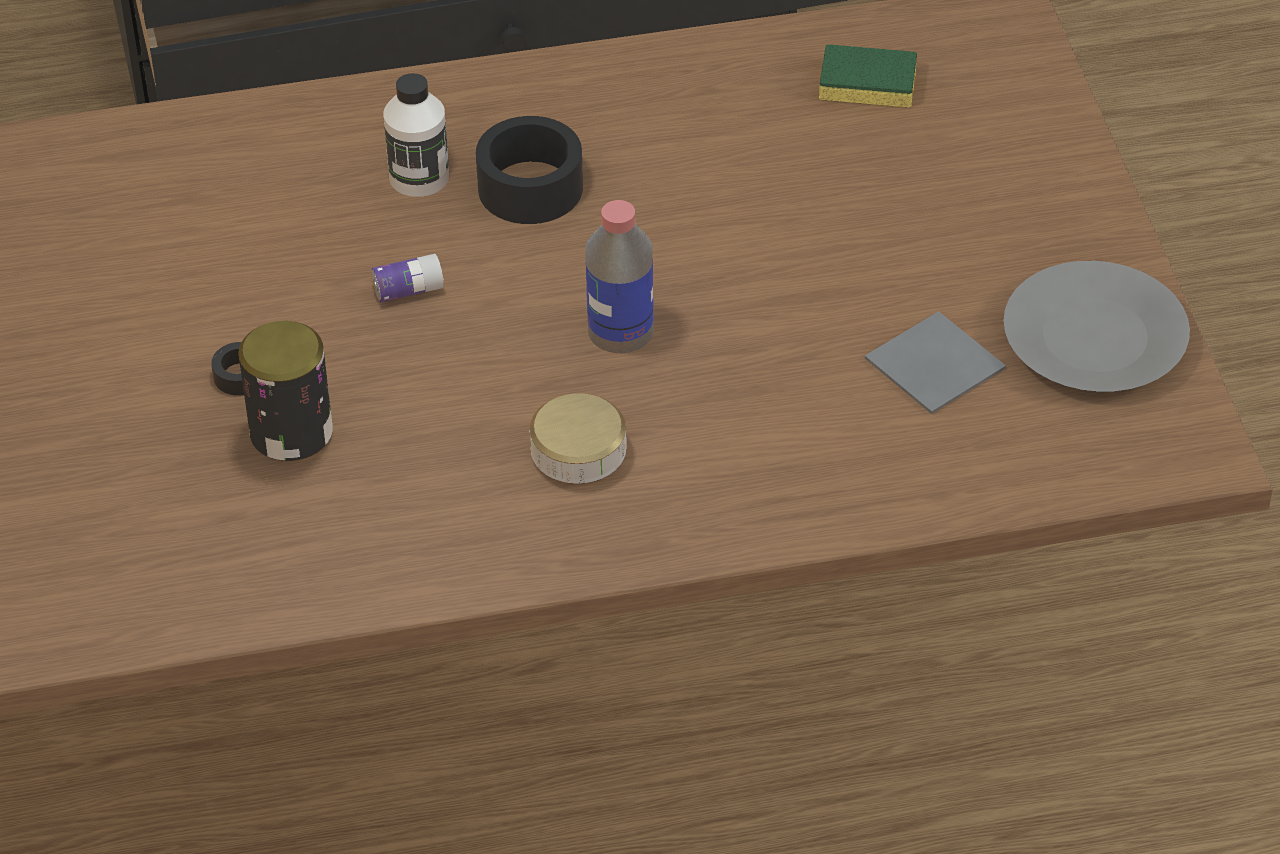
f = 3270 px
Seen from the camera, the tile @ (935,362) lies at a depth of 3.0 m.
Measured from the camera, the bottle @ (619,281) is 2.9 m away.
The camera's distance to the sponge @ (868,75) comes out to 3.2 m.
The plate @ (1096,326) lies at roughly 3.0 m from the camera.
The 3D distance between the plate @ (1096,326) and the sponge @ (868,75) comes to 0.4 m.
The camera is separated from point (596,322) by 3.0 m.
